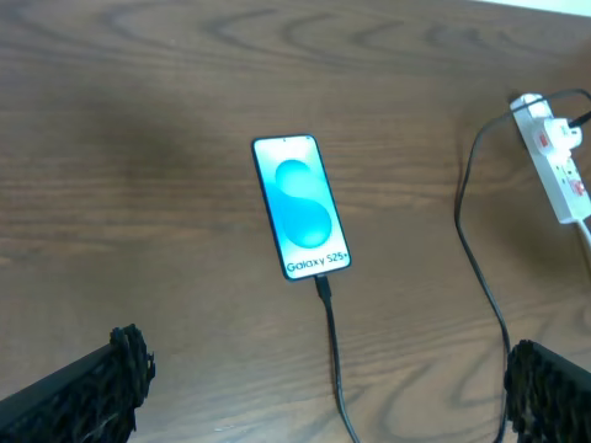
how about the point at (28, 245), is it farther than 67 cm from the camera no
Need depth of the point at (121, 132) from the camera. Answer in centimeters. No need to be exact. 40 cm
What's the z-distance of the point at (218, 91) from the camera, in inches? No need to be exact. 18 in
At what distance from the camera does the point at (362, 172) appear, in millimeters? 475 mm
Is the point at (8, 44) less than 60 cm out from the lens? yes
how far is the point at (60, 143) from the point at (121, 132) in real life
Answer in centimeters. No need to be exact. 5 cm
